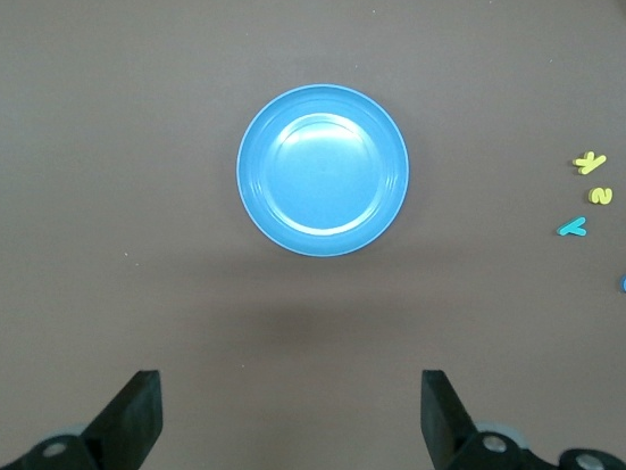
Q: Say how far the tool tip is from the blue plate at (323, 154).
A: 38.0 centimeters
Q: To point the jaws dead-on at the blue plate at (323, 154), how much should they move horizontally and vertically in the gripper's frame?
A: right: 1.3 centimeters / up: 10.0 centimeters
